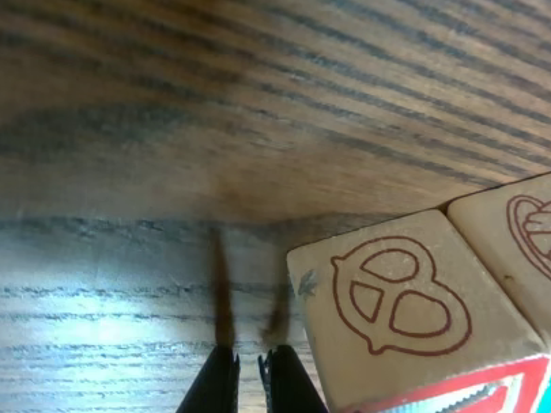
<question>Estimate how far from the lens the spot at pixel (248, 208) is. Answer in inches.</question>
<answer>2.9in.</answer>
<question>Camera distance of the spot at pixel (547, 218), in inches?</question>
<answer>That's 3.0in.</answer>
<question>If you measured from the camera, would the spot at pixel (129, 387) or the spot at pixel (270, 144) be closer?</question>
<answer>The closer one is the spot at pixel (270, 144).</answer>
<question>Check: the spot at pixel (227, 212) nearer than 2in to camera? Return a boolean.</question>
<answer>False</answer>
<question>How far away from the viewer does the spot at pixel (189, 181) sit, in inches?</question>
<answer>Roughly 2.7in from the viewpoint.</answer>
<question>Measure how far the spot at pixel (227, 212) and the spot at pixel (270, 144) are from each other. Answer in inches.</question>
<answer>approx 0.6in</answer>
